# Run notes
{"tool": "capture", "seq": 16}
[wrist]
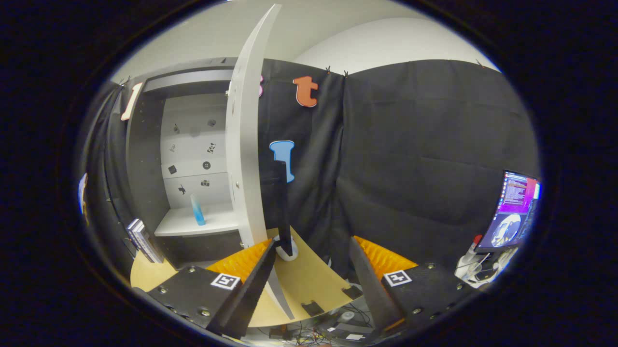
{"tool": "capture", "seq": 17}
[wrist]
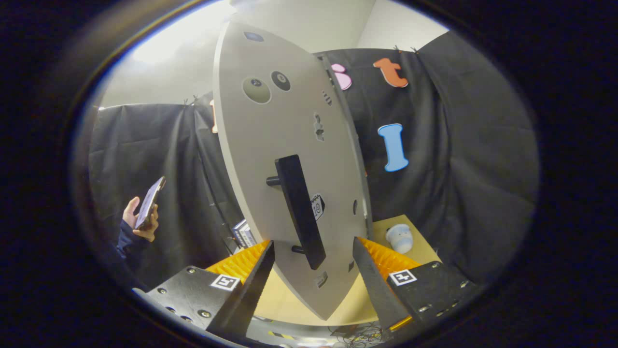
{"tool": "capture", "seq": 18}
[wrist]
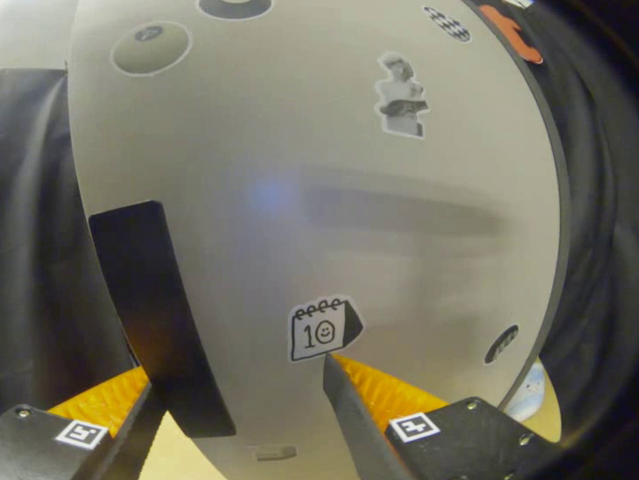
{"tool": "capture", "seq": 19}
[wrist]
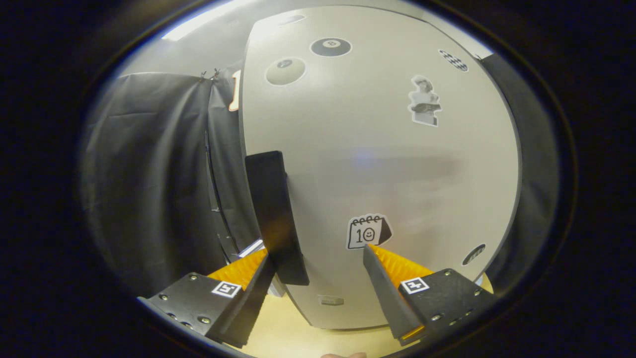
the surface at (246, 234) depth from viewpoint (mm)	702
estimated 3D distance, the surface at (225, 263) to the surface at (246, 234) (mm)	274
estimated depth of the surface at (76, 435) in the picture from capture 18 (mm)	45
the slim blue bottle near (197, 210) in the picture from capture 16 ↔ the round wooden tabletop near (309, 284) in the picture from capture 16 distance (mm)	556
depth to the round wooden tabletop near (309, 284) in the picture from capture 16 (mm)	536
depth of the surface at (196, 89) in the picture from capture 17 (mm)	720
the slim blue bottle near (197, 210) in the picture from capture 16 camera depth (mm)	429
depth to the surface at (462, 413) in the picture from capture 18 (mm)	79
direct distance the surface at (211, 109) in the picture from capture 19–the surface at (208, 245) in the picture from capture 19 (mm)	794
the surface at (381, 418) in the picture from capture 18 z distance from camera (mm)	90
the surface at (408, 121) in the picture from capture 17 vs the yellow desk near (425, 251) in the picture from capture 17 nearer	yellow desk near (425, 251) in the picture from capture 17
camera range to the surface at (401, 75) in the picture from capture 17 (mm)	597
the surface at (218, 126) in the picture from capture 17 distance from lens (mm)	122
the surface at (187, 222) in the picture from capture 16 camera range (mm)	427
